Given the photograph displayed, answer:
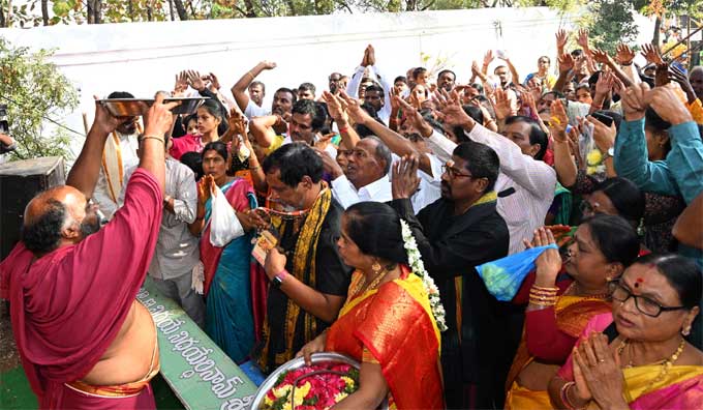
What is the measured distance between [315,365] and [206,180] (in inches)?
73.9

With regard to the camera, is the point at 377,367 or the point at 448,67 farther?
the point at 448,67

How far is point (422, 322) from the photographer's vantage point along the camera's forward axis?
2324 mm

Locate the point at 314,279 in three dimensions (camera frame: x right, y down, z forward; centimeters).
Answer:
(-19, 38, 292)

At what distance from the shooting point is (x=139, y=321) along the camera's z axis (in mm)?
2455

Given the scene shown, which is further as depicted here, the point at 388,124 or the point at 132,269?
the point at 388,124

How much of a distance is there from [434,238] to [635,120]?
123cm

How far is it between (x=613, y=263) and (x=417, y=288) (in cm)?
81

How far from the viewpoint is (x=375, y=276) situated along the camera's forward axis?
2477 millimetres

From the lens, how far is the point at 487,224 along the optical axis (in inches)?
114

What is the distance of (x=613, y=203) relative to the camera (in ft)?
9.36

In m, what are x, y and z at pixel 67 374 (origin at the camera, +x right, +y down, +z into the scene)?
(-1.07, 0.63, 2.15)

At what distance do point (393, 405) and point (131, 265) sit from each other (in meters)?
1.17

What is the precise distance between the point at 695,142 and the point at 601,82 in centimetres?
308

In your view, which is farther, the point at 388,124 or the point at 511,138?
the point at 388,124

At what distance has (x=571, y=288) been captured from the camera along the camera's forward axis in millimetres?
2502

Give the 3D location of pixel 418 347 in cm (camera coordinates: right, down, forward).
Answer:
(27, 57, 231)

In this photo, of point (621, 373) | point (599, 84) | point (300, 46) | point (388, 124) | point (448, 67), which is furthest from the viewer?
point (448, 67)

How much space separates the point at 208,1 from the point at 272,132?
35.4 ft

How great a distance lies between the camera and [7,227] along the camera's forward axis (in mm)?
4383

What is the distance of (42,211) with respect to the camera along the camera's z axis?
6.97 feet

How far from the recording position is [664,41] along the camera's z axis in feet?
60.7

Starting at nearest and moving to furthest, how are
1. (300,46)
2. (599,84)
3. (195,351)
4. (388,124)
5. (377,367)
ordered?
(377,367)
(195,351)
(599,84)
(388,124)
(300,46)
